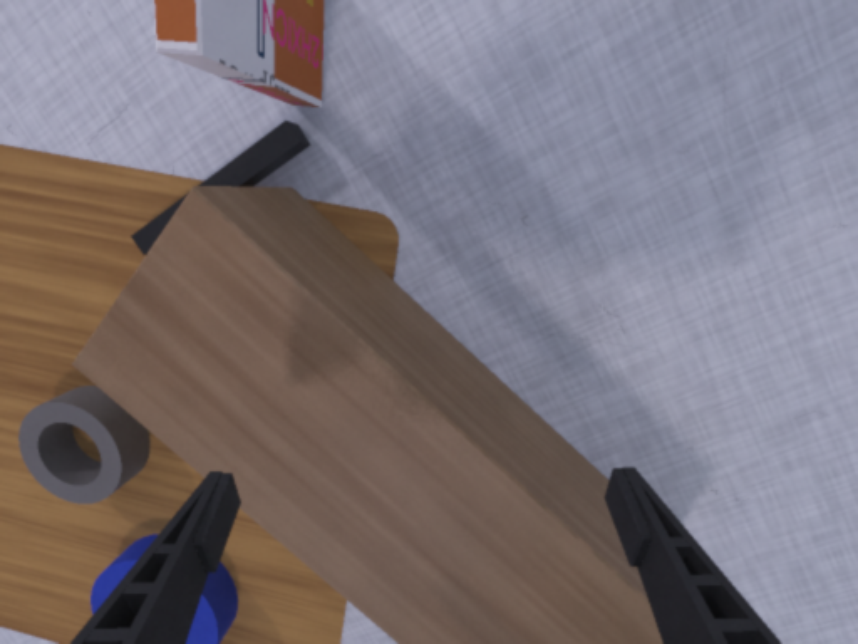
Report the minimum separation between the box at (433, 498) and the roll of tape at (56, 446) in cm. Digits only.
6.1

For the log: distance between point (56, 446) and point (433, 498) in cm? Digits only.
20.0

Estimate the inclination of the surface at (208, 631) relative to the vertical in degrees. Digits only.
88

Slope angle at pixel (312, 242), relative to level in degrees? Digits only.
90

